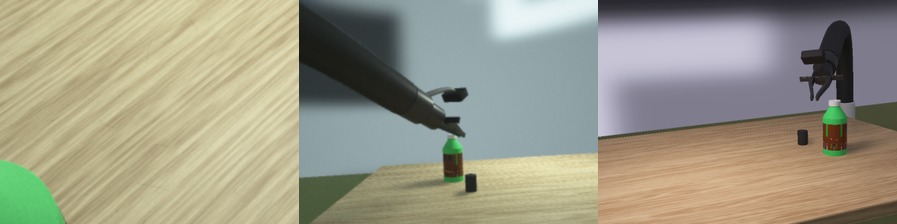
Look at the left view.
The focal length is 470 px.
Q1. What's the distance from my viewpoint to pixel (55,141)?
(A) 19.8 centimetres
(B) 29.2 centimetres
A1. (B) 29.2 centimetres

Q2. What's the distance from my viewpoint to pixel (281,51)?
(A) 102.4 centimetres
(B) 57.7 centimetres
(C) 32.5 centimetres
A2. (C) 32.5 centimetres

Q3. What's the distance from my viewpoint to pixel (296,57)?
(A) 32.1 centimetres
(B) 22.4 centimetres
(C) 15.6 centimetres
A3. (A) 32.1 centimetres

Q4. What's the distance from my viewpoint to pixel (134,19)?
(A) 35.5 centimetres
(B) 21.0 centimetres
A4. (A) 35.5 centimetres

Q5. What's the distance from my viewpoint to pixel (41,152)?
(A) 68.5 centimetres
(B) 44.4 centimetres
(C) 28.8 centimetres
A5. (C) 28.8 centimetres

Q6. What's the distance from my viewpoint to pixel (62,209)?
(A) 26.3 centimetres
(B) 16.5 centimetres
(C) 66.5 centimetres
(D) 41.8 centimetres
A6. (A) 26.3 centimetres

